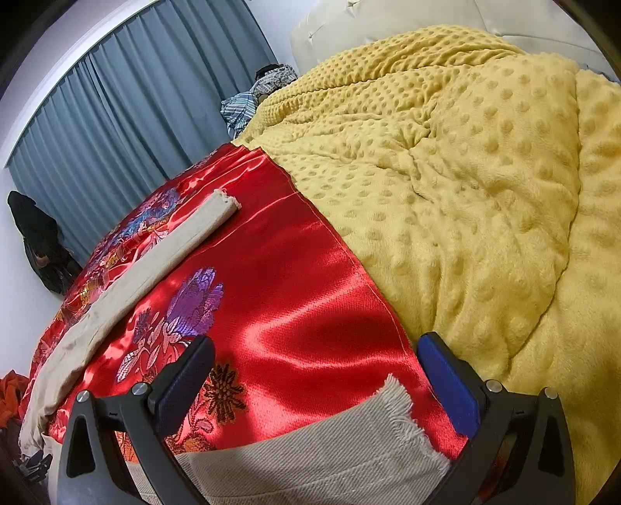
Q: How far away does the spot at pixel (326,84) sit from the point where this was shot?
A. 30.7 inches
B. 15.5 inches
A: B
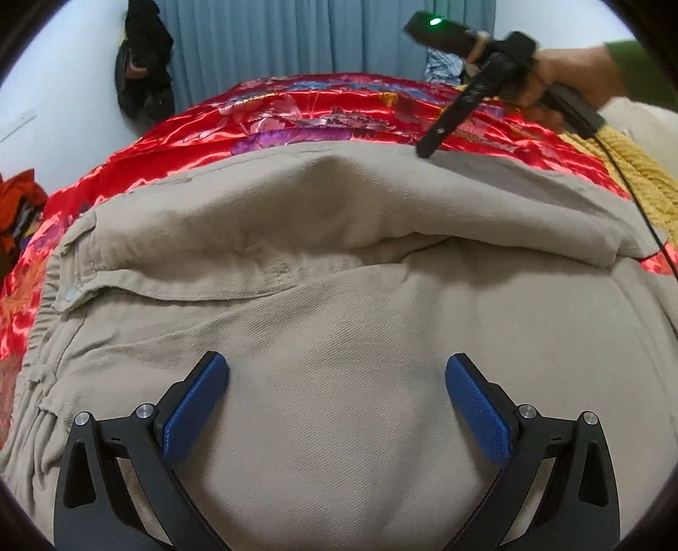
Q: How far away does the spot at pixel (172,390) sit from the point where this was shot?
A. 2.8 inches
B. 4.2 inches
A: A
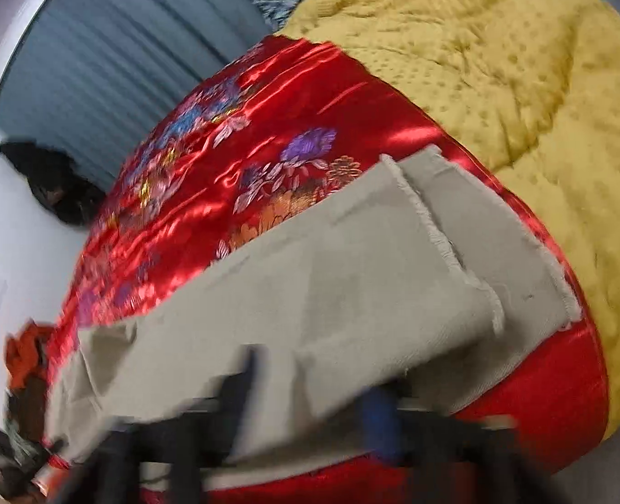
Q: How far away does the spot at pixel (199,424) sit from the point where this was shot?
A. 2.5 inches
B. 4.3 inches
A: A
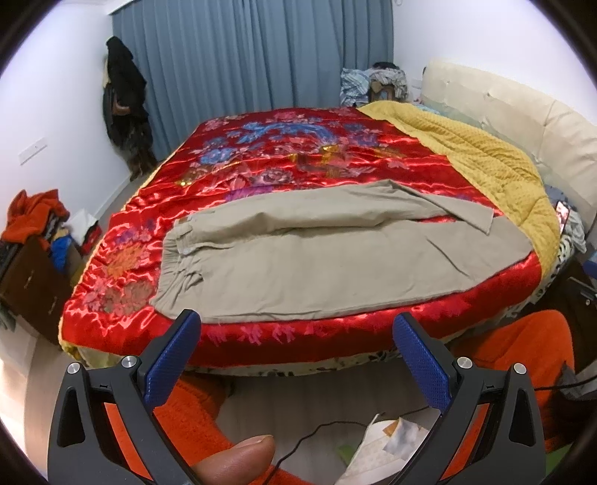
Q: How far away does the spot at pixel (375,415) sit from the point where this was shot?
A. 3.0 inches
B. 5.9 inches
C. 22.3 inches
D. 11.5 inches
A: C
